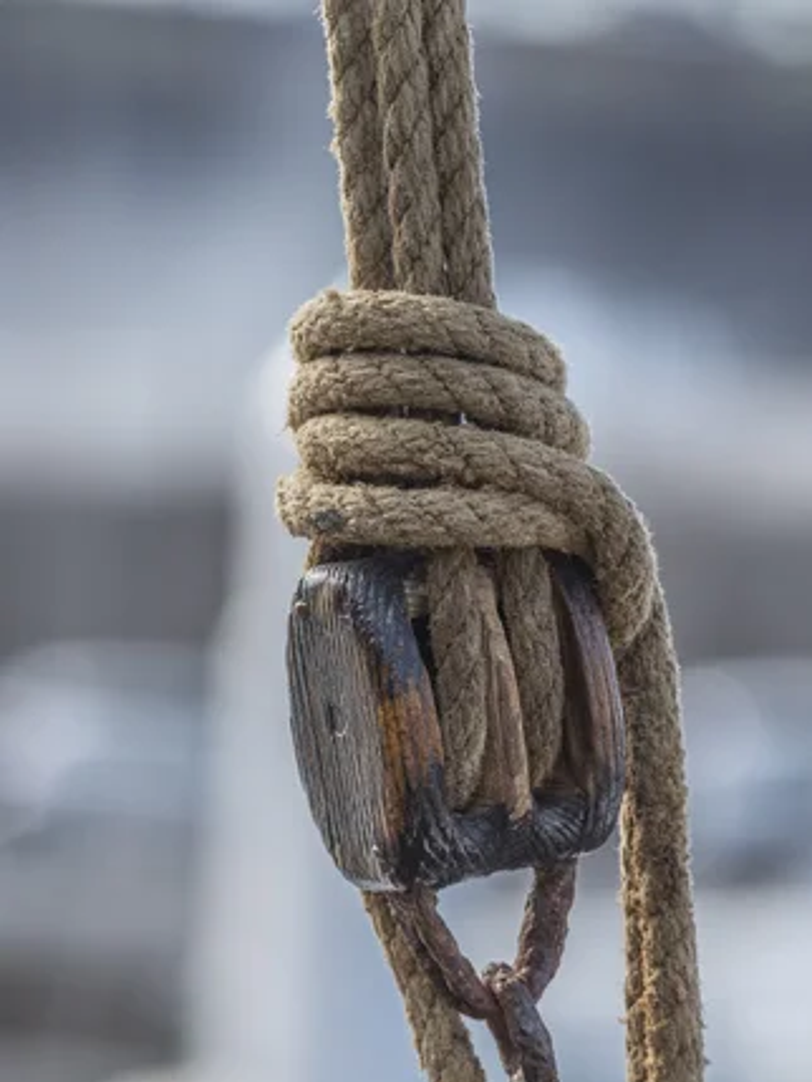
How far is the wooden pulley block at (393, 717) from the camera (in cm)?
217.0
